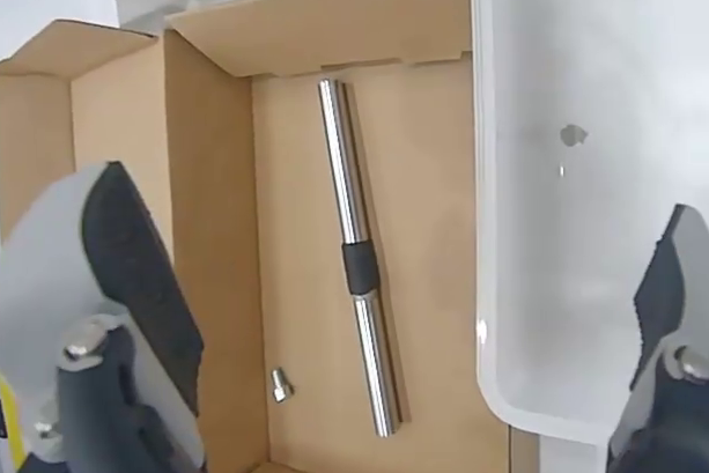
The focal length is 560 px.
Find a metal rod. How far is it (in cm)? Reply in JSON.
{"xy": [360, 264], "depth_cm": 35.2}
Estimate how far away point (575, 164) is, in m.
0.29
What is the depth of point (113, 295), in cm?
9.1
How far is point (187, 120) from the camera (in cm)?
37.5
